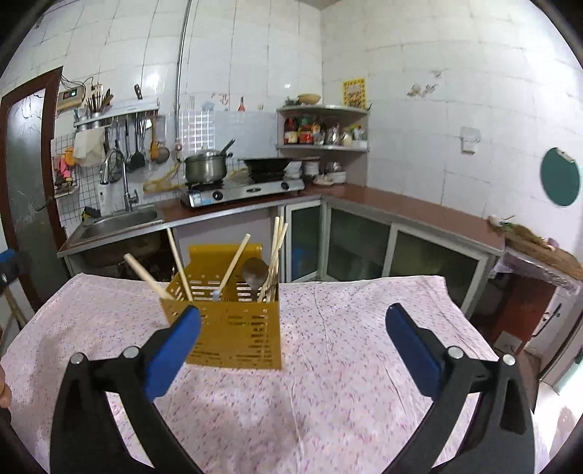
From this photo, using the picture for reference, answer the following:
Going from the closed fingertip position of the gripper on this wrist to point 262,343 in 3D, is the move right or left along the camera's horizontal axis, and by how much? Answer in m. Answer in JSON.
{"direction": "left", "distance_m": 0.039}

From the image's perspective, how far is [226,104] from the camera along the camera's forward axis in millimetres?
1363

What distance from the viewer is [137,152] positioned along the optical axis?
1.005 metres

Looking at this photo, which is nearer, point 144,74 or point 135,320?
point 135,320

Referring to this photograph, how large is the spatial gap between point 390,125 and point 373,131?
0.161m

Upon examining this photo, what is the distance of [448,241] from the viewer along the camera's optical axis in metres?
0.808

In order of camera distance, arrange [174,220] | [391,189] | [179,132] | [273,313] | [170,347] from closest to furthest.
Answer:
1. [170,347]
2. [273,313]
3. [174,220]
4. [179,132]
5. [391,189]

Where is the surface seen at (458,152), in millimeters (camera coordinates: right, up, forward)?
(1063, 555, 1067)

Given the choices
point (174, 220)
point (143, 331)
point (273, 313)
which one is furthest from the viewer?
point (174, 220)

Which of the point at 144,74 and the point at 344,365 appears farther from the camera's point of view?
the point at 144,74

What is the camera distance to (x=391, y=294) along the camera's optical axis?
17.50 inches

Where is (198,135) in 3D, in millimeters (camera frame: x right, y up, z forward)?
(-642, 711, 1325)

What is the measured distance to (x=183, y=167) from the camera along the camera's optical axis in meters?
1.347

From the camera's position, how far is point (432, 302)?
0.404m

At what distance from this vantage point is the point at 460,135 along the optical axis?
3.323ft

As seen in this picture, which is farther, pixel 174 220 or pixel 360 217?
pixel 360 217

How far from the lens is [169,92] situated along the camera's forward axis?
1.081 meters

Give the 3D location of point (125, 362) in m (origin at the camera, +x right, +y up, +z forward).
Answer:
(-0.059, -0.044, 0.054)

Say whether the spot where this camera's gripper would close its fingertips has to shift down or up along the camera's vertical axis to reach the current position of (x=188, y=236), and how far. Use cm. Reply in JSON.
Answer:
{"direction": "up", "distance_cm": 5.2}

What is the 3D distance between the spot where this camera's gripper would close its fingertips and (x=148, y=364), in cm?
8.8

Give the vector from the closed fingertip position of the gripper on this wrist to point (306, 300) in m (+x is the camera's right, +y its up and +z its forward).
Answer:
(0.027, -0.085, 0.308)

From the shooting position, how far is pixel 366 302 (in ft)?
1.394

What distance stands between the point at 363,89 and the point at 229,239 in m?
1.563

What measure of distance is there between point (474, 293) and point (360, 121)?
1.498 meters

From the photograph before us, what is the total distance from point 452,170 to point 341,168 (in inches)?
38.07

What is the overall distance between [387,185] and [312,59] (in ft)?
4.564

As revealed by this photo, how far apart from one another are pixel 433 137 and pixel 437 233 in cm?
80.0
